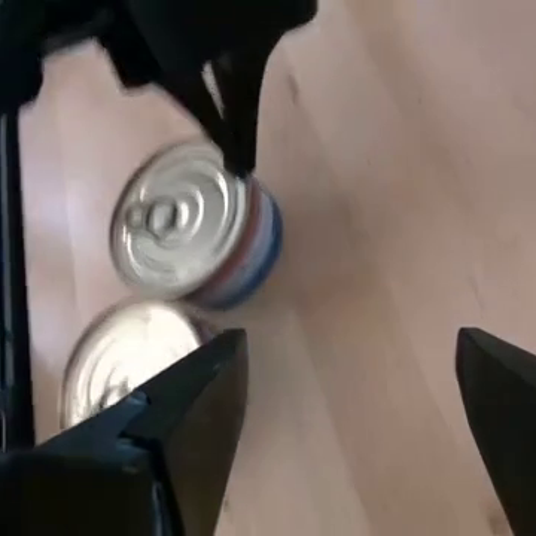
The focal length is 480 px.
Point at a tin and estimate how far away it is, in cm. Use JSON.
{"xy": [195, 240], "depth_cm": 23.4}
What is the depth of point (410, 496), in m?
0.199
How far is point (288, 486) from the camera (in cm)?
22.1
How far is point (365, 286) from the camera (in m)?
0.234
